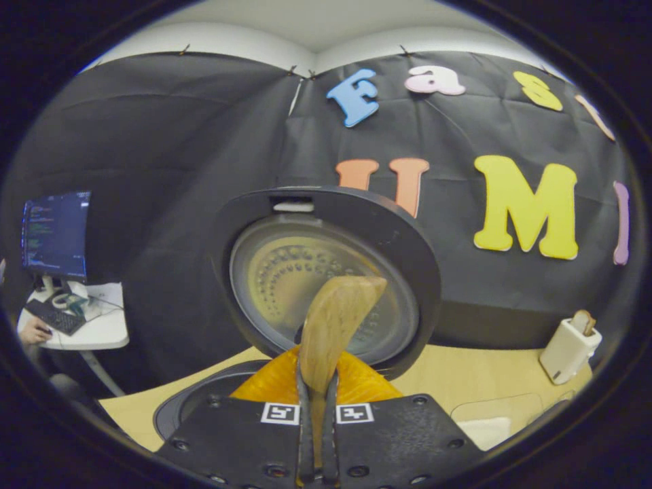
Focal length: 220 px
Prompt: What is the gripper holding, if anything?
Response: A light-brown wooden utensil

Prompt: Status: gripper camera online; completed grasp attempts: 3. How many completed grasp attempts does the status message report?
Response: 3 grasp attempts

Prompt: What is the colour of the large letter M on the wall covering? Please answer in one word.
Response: Yellow

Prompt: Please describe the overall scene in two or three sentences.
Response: A gripper is positioned over a light wooden table, in front of a dark round appliance whose lid is open. Black fabric decorated with colourful letters covers the walls behind it. On the left, a monitor and a keyboard rest on a small white table, where part of a person's hand is visible.

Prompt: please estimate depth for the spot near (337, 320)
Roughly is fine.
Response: 10 cm

